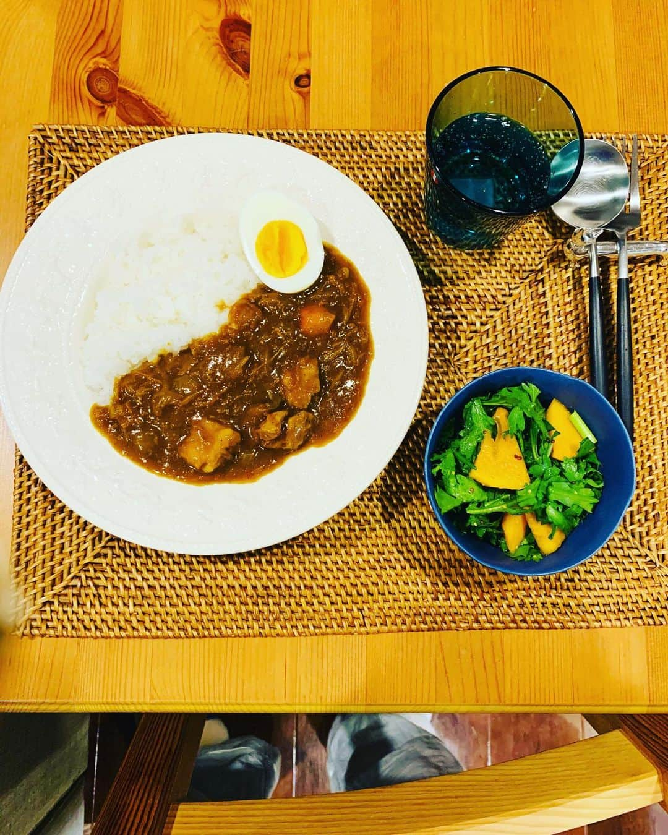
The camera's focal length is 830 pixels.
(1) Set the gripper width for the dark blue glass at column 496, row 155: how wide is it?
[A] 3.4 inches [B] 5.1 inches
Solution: [A]
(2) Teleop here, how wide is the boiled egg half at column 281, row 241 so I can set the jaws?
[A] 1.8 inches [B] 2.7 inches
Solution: [A]
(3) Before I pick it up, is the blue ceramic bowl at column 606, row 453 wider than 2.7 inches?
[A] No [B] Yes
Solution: [B]
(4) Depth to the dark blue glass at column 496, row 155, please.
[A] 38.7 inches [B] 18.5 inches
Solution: [B]
